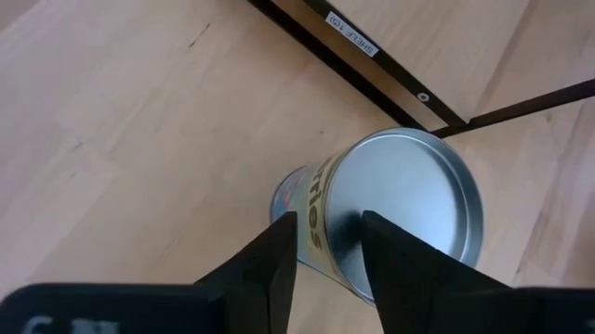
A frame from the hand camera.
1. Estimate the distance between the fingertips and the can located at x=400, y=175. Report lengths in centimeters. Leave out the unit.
3.1
